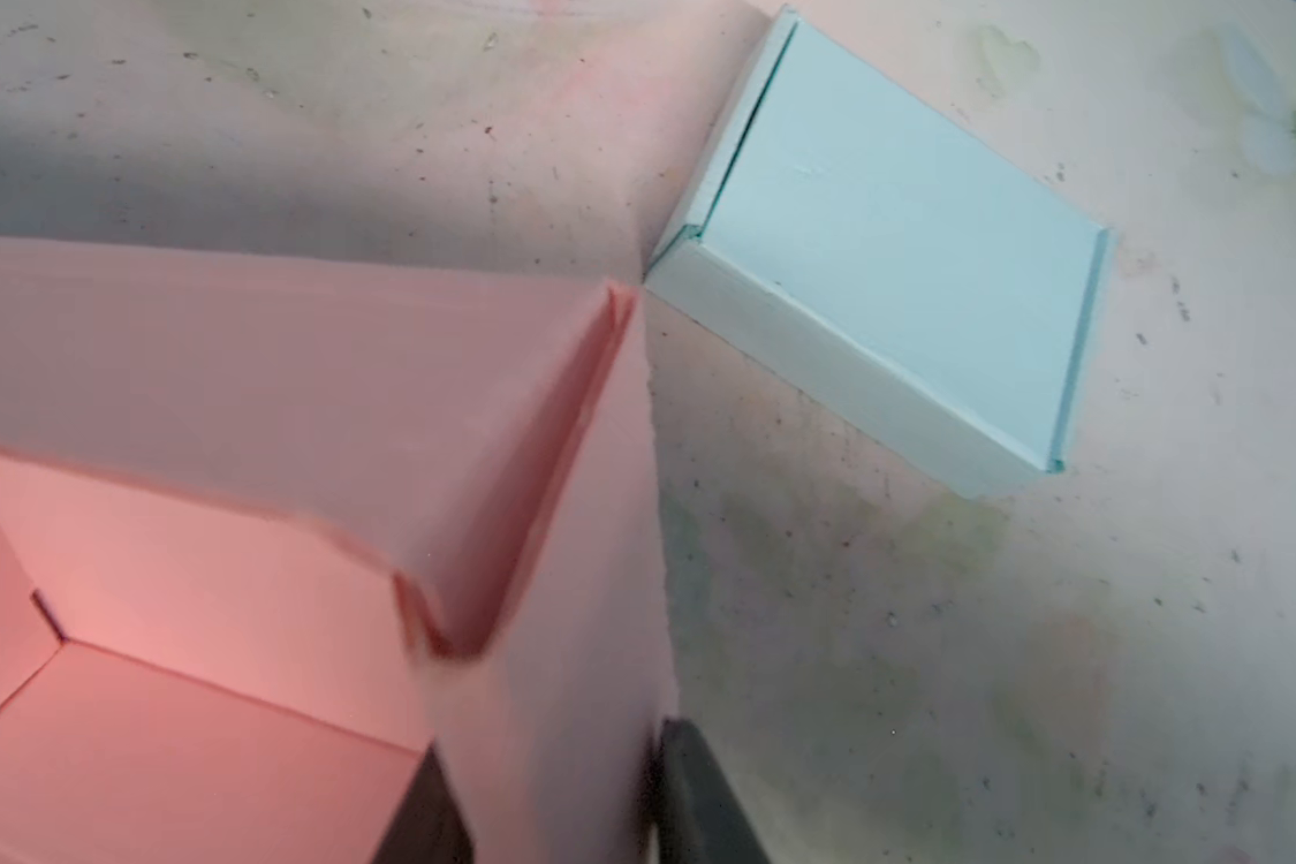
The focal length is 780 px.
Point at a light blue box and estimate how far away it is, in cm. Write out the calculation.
Position in the image: (862, 244)
Endpoints: (711, 144), (1077, 385)
Size in pixels = √((1077 - 711)² + (385 - 144)²) = 438 px
Actual size ≈ 15.5 cm
Distance = focal length · actual size / size in pixels = 780 · 15.5 / 438 = 27.6 cm
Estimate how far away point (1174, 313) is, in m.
0.36
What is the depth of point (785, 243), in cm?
26.5
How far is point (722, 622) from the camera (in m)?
0.27
